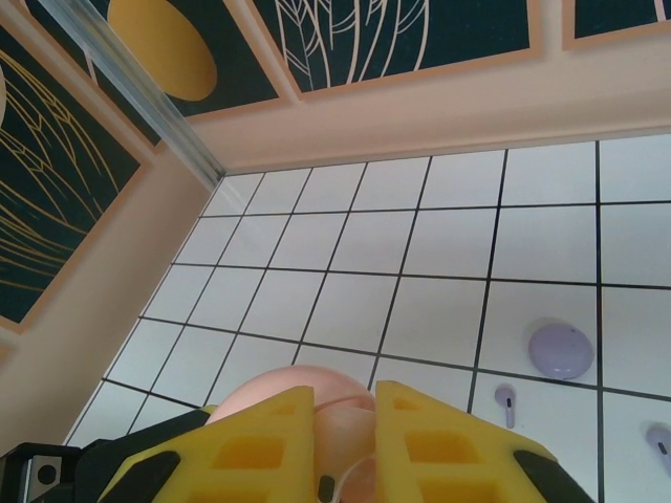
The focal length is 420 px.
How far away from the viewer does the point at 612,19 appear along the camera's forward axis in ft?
1.337

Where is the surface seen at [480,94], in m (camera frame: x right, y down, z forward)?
(0.184, -0.203, 0.520)

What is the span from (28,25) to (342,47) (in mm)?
431

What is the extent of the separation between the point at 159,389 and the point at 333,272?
273 mm

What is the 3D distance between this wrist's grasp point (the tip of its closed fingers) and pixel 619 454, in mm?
323

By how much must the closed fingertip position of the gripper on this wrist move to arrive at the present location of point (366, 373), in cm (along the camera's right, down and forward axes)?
(3.0, 8.8, 33.8)

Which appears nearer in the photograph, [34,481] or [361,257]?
[34,481]

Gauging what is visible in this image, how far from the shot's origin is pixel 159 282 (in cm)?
67.3

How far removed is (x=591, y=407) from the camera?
0.332 meters

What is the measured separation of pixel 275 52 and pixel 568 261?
17.89 inches

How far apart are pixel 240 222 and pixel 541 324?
469mm

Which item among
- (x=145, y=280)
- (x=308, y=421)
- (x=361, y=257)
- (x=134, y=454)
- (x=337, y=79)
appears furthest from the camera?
(x=145, y=280)

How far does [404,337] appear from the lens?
1.436 ft

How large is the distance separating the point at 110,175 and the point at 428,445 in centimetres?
72.6

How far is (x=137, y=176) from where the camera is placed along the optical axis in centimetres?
70.8

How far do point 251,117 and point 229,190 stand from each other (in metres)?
0.137

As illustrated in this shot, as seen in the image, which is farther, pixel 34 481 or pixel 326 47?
pixel 326 47

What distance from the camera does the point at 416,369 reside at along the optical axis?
16.21 inches

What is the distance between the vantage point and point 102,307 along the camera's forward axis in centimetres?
65.3

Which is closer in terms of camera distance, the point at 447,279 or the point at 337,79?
the point at 447,279

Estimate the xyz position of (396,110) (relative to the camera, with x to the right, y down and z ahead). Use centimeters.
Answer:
(8.7, -20.4, 58.1)

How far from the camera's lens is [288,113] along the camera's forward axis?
2.146 ft

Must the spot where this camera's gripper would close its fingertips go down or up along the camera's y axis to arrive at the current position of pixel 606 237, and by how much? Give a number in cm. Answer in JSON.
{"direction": "up", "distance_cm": 5.3}

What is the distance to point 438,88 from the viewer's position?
0.533 meters

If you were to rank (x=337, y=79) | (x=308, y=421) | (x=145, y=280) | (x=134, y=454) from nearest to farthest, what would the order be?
(x=308, y=421)
(x=134, y=454)
(x=337, y=79)
(x=145, y=280)

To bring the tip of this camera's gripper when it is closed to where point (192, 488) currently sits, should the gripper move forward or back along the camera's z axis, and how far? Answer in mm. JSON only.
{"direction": "back", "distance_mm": 36}

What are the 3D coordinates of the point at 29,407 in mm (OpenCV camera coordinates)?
(-424, 210, 569)
